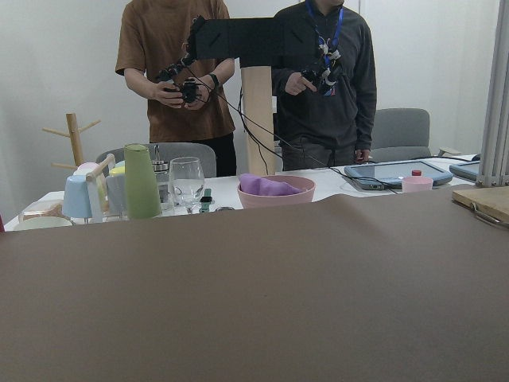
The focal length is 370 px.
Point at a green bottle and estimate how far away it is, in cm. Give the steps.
Location: (141, 191)
Opposite edges: (125, 182), (155, 179)
Apparent size = sqrt((155 - 125)**2 + (182 - 179)**2) = 30 px
Real size ~ 5.9 cm
Distance from the camera = focal length * real size / apparent size = 370 * 5.9 / 30 = 72.8 cm
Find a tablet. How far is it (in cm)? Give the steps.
Location: (390, 173)
Opposite edges: (350, 178), (448, 171)
Apparent size = sqrt((448 - 350)**2 + (178 - 171)**2) = 98 px
Real size ~ 32.5 cm
Distance from the camera = focal length * real size / apparent size = 370 * 32.5 / 98 = 122.7 cm
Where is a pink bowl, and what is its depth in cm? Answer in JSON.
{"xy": [250, 200], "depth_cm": 85.6}
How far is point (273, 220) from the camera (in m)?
0.676
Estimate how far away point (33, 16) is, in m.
2.188
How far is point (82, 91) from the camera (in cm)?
235.2
